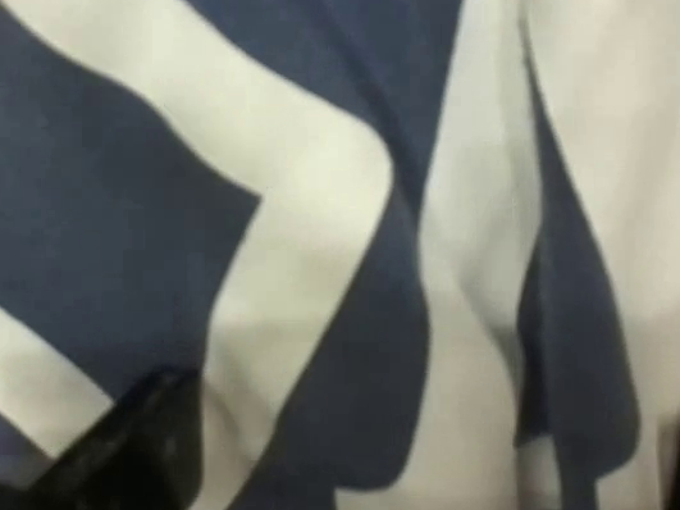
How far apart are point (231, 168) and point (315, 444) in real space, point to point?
About 1.8 inches.
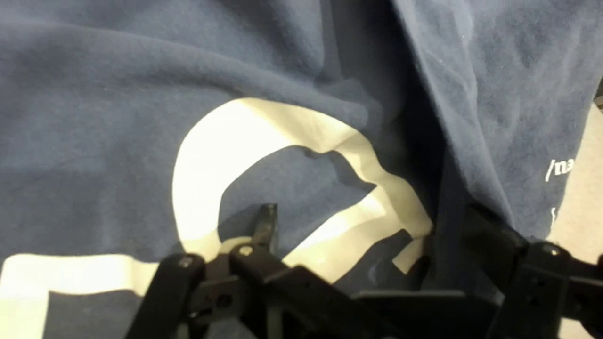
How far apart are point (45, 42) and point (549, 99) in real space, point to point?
About 9.7 inches.
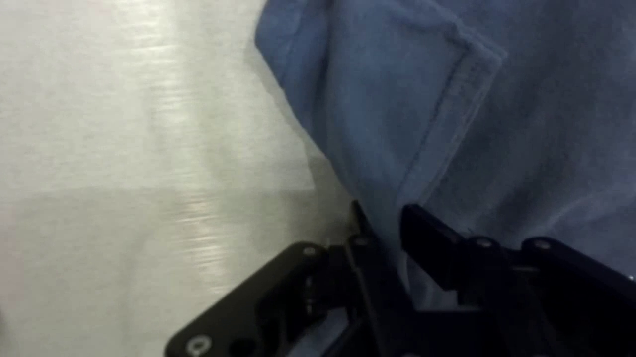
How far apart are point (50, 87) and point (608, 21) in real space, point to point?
About 8.9 inches.
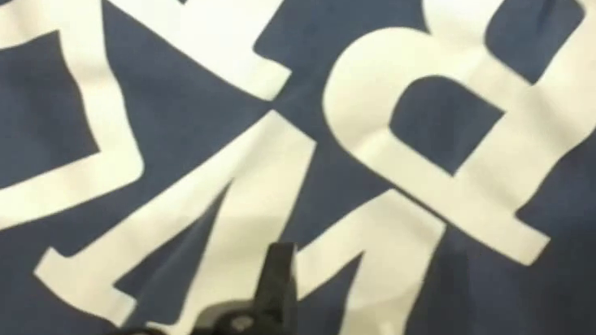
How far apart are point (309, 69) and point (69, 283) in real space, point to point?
About 4.8 inches.
